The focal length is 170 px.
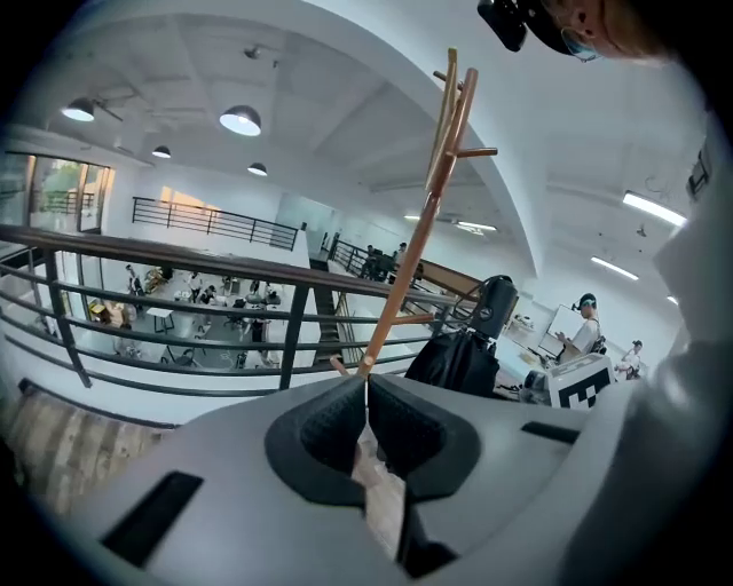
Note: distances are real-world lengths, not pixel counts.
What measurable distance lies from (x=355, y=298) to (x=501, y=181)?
4.906m

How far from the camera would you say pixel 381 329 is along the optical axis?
0.393 metres

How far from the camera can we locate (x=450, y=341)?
0.167m

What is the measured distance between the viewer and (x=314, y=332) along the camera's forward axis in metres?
3.579

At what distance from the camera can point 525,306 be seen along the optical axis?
4.761m

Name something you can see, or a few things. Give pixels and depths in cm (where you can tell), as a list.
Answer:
- coat rack (414, 245): 34.4 cm
- dark railing (149, 254)

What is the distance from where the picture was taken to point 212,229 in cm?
440.9

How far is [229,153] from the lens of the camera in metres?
3.308

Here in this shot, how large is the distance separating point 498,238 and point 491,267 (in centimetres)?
113.1

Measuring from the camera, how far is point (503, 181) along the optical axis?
1315mm

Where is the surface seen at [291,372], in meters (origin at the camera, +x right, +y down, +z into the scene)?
(-0.452, 0.477, 0.920)

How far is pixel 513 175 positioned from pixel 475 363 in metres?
2.430

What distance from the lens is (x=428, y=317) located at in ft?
1.291

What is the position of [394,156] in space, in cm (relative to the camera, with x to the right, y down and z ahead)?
(76.4, -394.5, 424.7)

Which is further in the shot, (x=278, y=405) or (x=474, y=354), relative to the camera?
(x=474, y=354)

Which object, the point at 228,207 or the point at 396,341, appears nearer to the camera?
the point at 396,341

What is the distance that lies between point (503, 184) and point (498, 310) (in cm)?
211.7

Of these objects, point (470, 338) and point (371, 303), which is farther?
point (371, 303)
